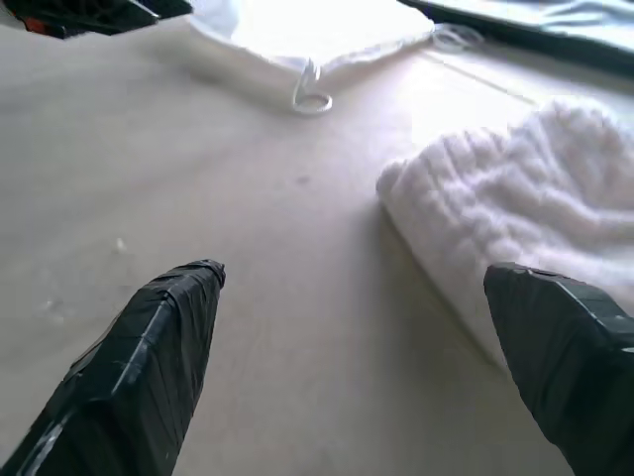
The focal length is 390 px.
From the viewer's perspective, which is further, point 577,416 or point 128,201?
point 128,201

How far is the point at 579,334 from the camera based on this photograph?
0.066 metres

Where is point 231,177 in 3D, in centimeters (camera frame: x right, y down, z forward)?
(-4.8, -3.8, 23.9)

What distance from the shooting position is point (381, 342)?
158 millimetres

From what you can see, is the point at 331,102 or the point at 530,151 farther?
the point at 331,102

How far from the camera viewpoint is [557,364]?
7.1 centimetres

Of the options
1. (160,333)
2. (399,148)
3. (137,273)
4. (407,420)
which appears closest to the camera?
(160,333)

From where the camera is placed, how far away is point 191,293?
0.080m

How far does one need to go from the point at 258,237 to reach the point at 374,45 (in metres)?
0.225

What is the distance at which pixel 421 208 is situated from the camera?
172 mm

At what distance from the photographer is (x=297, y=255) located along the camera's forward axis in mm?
194

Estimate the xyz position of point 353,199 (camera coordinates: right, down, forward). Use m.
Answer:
(0.025, -0.022, 0.223)

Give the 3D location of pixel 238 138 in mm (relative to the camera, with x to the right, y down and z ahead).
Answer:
(-49, -69, 268)

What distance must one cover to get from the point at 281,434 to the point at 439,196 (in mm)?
115

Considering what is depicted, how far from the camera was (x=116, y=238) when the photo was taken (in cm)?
20.0

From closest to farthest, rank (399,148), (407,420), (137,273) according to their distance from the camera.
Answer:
(407,420), (137,273), (399,148)

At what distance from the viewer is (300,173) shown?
9.51 inches

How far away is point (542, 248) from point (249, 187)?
154 millimetres

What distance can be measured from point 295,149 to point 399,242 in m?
0.103

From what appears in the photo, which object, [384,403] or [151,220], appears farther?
[151,220]

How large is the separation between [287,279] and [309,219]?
4.2 centimetres

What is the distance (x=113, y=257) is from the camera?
0.191 meters

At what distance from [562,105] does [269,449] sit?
0.212 metres
